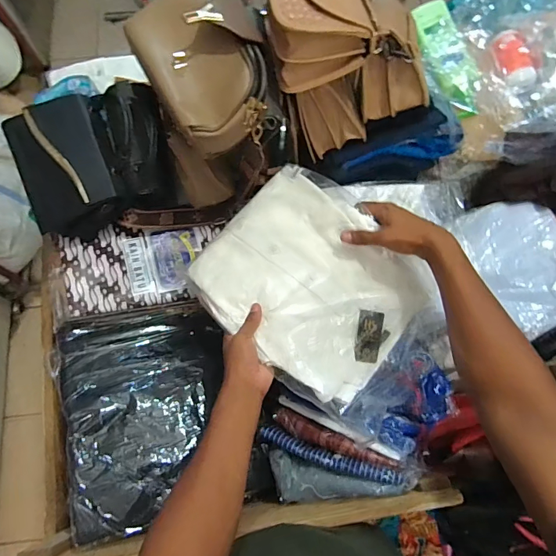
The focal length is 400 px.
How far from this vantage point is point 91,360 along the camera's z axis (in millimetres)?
630

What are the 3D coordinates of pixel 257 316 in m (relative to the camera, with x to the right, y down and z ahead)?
(-0.031, 0.058, 0.592)

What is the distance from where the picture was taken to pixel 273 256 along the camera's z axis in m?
0.62

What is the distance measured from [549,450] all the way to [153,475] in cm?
49.2

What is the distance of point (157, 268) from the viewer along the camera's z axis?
2.346ft

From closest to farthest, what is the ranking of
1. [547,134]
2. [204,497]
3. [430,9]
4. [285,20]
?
[204,497] → [285,20] → [547,134] → [430,9]

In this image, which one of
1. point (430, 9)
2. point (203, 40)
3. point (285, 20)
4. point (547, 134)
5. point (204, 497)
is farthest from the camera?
point (430, 9)

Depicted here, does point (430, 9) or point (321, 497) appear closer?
point (321, 497)

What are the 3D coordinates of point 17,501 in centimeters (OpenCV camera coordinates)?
(-84.7, 72.8, 127.0)

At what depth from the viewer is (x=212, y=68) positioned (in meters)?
0.55

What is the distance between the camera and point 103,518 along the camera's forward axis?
1.736 feet

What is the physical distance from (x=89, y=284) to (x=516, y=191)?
29.23 inches

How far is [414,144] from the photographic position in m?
0.66

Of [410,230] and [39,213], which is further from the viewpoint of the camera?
[39,213]

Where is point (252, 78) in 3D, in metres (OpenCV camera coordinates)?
(-0.032, -0.249, 0.521)

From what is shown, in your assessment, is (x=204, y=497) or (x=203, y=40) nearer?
(x=204, y=497)

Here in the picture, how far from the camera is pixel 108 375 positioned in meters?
0.62

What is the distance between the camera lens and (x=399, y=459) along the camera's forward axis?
0.56 meters

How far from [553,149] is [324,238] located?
1.251 ft

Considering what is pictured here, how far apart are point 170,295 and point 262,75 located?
0.38 meters

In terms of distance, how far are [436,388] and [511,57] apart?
0.60 metres

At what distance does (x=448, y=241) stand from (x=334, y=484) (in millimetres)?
379

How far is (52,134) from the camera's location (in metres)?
0.62
